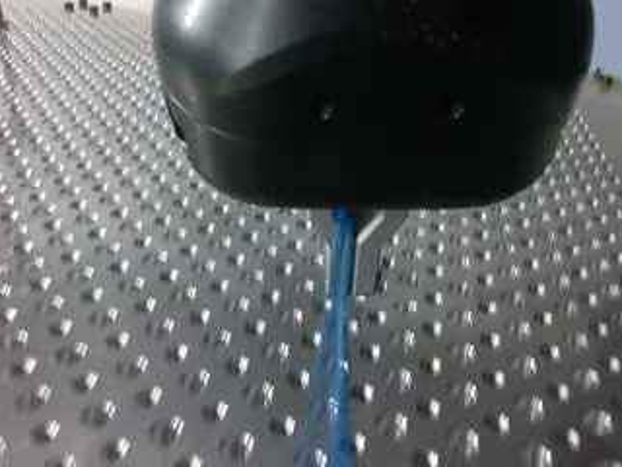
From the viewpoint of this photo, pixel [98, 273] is 22.1 cm away.
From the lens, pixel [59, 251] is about 23.1 cm away.
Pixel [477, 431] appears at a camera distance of 16.9 cm.
